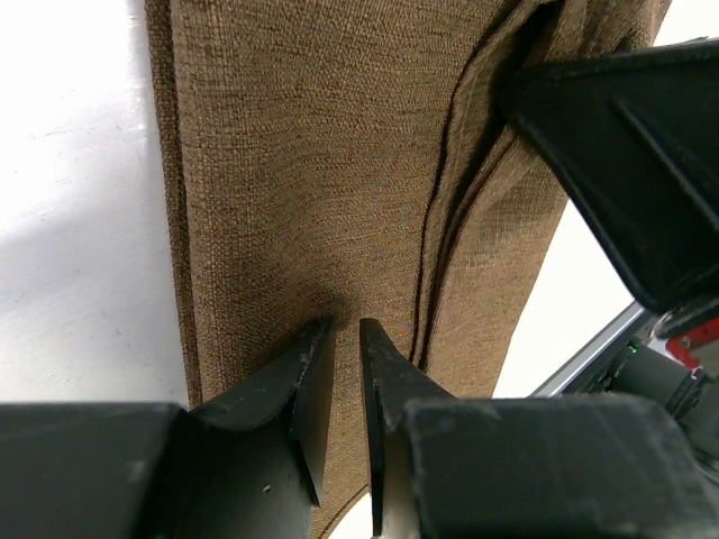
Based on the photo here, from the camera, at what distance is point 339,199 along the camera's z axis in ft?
0.402

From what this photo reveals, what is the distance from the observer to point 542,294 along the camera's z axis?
26.8cm

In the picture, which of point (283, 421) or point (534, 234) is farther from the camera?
point (534, 234)

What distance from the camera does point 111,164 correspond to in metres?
0.090

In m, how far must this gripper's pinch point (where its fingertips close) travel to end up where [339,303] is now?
0.011

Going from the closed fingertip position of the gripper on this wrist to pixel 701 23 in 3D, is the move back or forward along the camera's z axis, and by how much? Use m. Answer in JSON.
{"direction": "forward", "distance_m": 0.083}

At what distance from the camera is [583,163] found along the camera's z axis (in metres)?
0.121

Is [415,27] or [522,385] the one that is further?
[522,385]

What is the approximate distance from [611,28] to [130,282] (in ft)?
0.526

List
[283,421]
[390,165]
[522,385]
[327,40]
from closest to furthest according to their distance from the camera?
[283,421]
[327,40]
[390,165]
[522,385]

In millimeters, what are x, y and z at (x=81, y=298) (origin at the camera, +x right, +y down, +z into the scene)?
(-63, 5, 98)

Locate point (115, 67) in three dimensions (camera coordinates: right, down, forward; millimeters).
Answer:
(-47, -40, 83)

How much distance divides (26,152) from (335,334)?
93 mm

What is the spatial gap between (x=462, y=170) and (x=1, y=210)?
122 millimetres

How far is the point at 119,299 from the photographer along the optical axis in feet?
0.341

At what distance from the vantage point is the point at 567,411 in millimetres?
34

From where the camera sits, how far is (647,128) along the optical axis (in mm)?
107

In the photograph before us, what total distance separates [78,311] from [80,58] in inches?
2.10

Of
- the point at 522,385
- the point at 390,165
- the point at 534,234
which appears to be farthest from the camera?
the point at 522,385

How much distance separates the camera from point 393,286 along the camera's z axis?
0.506 feet

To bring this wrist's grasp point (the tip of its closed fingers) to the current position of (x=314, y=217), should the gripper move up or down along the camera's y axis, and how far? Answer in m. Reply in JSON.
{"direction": "up", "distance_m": 0.032}

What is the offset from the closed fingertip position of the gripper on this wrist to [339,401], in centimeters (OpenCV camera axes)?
(-0.3, 3.1, 1.5)

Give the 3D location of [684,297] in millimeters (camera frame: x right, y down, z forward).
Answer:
(76, 5, 103)

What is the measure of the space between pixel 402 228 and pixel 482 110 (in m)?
0.045

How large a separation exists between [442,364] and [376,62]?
130 mm

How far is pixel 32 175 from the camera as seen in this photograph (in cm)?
8.2
